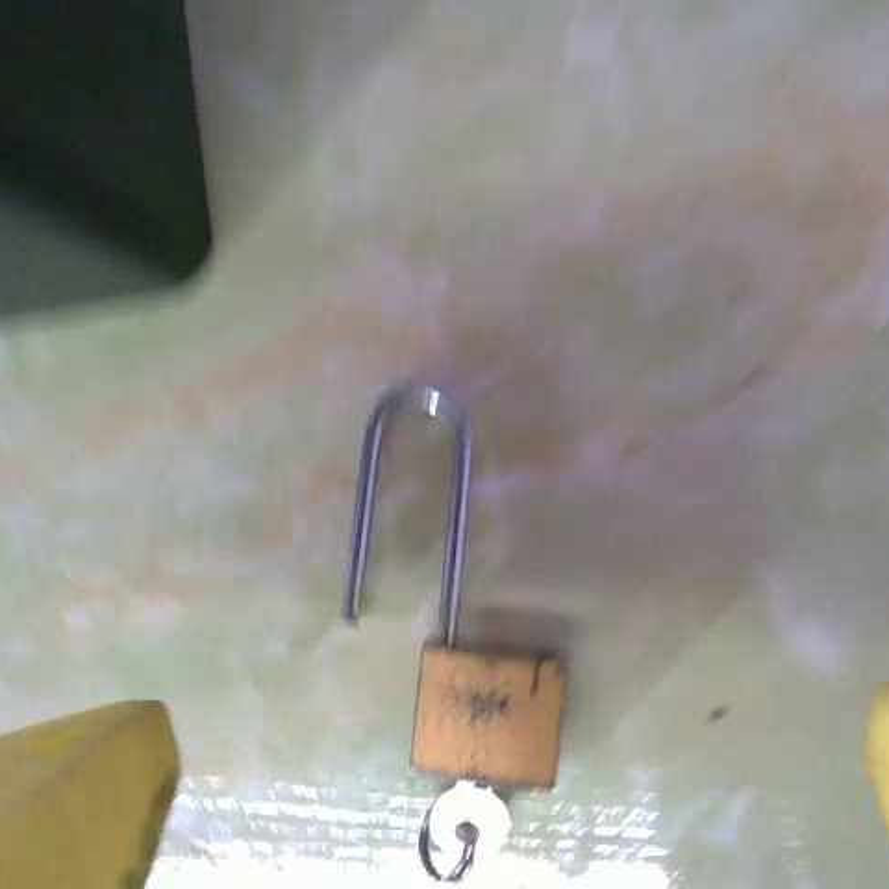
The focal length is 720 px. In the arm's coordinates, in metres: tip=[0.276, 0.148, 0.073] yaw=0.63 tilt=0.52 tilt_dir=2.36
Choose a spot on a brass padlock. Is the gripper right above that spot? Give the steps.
Brass padlock: pixel (489, 704)
Going straight down, the gripper lands at: (543, 638)
Error right in the picture ≈ -0.010 m
Error up in the picture ≈ -0.011 m
Picture right, in the arm's axes = (cos(yaw), sin(yaw)) = (cos(0.63), sin(0.63)) = (0.808, 0.589)
Picture up, in the arm's axes = (-sin(yaw), cos(yaw)) = (-0.589, 0.808)
Move = error right × picture right + error up × picture up = -0.010 × (0.808, 0.589) + (-0.011) × (-0.589, 0.808) = (-0.002, -0.015) m
Target = tip + move = (0.276, 0.148) + (-0.002, -0.015) = (0.274, 0.133) m
Length of the move = √((-0.002)² + (-0.015)²) = 0.015 m
Lined up (within 0.02 m)? 0.015 < 0.02, so yes
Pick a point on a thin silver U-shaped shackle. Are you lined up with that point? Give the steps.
Thin silver U-shaped shackle: pixel (419, 397)
Going straight down, the gripper lands at: (543, 638)
Error right in the picture ≈ -0.027 m
Error up in the picture ≈ 0.053 m
Picture right, in the arm's axes = (cos(yaw), sin(yaw)) = (cos(0.63), sin(0.63)) = (0.808, 0.589)
Picture up, in the arm's axes = (-sin(yaw), cos(yaw)) = (-0.589, 0.808)
Move = error right × picture right + error up × picture up = -0.027 × (0.808, 0.589) + 0.053 × (-0.589, 0.808) = (-0.053, 0.027) m
Target = tip + move = (0.276, 0.148) + (-0.053, 0.027) = (0.223, 0.175) m
Length of the move = √((-0.053)² + 0.027²) = 0.059 m
Lined up (within 0.02 m)? 0.059 ≥ 0.02, so no
